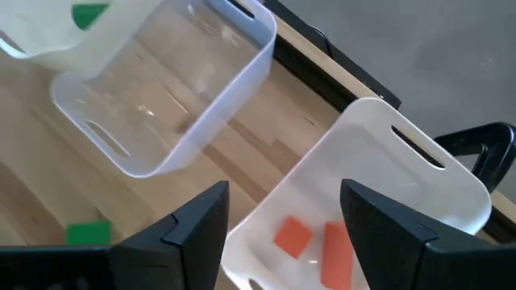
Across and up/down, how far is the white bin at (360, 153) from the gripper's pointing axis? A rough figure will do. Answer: 4 inches right; 2 inches down
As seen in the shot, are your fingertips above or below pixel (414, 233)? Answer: above
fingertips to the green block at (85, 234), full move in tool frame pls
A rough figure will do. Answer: 8 inches left; 5 inches down; 5 inches forward
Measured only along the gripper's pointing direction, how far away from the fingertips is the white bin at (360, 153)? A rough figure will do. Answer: 7 inches
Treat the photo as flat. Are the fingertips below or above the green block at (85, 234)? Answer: above
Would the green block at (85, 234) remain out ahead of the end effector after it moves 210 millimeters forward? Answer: no
